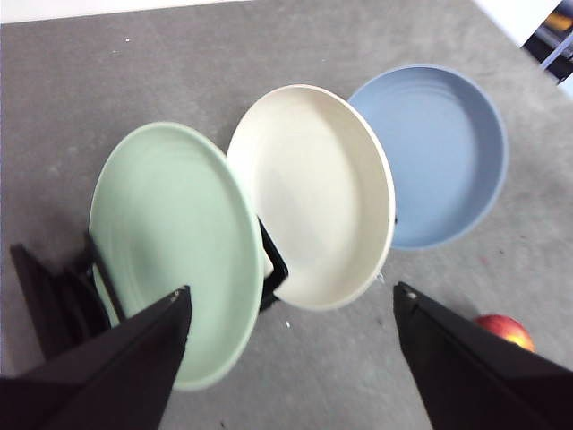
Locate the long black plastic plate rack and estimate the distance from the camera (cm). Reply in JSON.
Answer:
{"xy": [278, 266], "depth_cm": 37.1}

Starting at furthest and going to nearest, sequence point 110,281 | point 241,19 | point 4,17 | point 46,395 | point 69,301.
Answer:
point 241,19 → point 4,17 → point 69,301 → point 110,281 → point 46,395

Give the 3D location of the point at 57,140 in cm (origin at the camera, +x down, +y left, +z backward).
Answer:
(-8.4, 26.3, -45.7)

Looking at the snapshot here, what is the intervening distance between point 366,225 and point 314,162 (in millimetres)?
84

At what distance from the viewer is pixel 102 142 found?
1.545 feet

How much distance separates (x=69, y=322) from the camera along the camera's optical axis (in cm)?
34.7

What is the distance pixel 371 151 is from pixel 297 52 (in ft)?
1.293

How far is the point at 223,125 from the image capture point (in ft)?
1.743

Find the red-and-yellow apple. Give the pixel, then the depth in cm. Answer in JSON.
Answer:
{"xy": [507, 329], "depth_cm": 41.9}

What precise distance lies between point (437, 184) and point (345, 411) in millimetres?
251

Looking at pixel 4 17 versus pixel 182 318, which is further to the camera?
pixel 4 17

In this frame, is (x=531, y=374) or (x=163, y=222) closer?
(x=531, y=374)

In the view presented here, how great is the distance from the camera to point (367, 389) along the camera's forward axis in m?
0.411

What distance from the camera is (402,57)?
712 mm

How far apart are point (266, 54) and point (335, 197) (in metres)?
0.359

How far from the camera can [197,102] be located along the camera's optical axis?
0.539 metres

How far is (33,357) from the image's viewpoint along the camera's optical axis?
0.351 m

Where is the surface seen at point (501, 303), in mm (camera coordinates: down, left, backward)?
(111, -263, -515)

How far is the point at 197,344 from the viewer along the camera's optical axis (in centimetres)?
31.2
